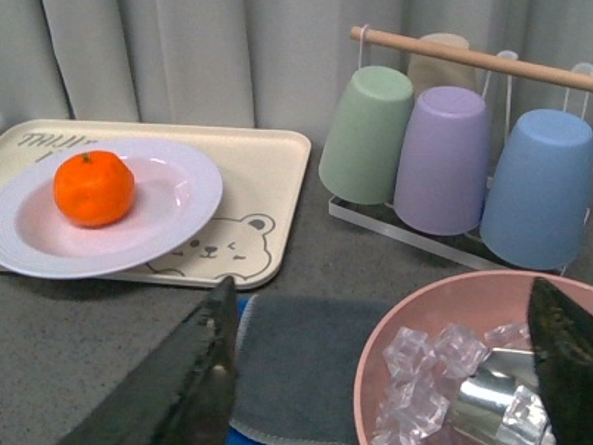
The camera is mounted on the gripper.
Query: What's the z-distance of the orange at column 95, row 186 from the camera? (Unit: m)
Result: Around 0.548 m.
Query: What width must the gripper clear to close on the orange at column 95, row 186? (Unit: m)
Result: Around 0.072 m.
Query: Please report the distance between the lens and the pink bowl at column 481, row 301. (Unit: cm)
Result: Around 38.0 cm.
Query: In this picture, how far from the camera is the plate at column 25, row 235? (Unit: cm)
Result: Around 52.9 cm.
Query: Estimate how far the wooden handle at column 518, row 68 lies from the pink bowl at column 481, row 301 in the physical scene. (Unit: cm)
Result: Around 21.3 cm.
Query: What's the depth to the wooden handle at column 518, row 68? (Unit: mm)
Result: Around 494 mm.
